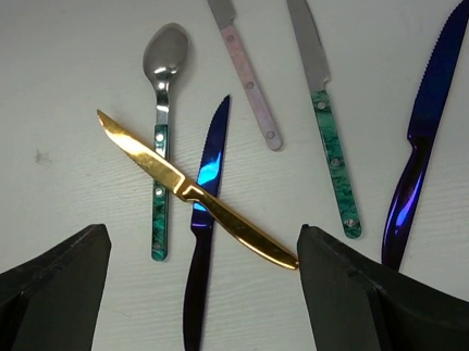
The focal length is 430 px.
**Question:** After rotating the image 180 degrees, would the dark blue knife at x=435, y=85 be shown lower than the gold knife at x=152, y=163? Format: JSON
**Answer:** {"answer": "yes"}

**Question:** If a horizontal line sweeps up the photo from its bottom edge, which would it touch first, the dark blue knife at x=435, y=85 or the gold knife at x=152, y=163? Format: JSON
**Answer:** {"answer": "the gold knife"}

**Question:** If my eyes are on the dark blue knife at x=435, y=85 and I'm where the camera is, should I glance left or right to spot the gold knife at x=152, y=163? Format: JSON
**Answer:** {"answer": "left"}

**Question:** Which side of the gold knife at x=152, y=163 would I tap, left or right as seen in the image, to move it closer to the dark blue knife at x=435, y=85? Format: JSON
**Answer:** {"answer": "left"}

